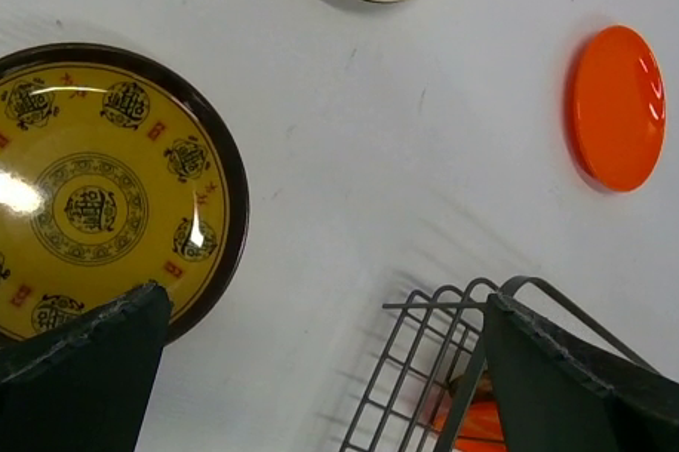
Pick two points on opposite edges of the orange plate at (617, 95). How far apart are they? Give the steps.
Physical span ~ 14.9 cm
Edge pixels: (617, 25), (617, 190)
Span in pixels = 190 - 25 = 165 px
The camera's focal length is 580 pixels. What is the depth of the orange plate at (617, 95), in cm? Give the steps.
Depth = focal length * physical span / span in pixels = 580 * 14.9 / 165 = 52.4 cm
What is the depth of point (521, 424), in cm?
11.6
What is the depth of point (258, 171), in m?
0.34
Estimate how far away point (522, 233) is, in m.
0.48
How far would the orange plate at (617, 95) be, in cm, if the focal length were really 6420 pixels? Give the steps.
Depth = focal length * physical span / span in pixels = 6420 * 14.9 / 165 = 579.7 cm
